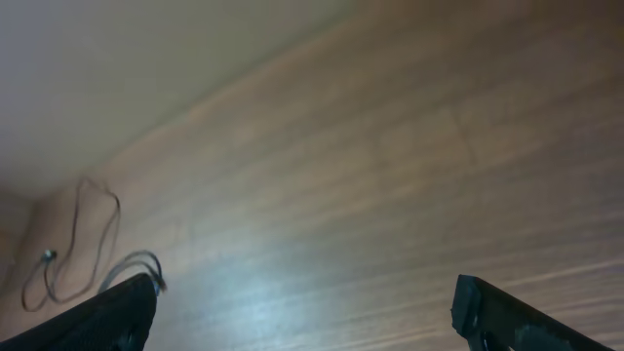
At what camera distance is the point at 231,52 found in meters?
0.630

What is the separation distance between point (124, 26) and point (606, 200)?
720mm

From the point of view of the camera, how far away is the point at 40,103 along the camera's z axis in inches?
26.20

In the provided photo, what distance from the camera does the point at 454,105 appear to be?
39.9 centimetres

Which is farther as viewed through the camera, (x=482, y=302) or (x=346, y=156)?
(x=346, y=156)

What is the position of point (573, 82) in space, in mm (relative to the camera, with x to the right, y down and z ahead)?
(288, -100, 341)

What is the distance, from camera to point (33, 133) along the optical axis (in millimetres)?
727

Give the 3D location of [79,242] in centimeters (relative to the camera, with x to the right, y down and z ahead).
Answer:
(-51.7, 15.3, 70.6)

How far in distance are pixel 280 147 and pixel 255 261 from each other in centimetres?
18.6

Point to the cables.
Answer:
(84,234)

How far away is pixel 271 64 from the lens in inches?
25.18

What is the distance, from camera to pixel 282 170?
1.628 ft

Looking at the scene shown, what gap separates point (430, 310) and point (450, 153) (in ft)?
0.584

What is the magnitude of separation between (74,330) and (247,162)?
1.602 ft

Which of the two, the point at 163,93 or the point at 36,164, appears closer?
the point at 163,93

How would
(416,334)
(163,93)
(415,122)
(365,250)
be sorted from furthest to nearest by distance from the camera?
1. (163,93)
2. (415,122)
3. (365,250)
4. (416,334)

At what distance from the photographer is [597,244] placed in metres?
0.274

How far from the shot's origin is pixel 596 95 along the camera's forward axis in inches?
12.80
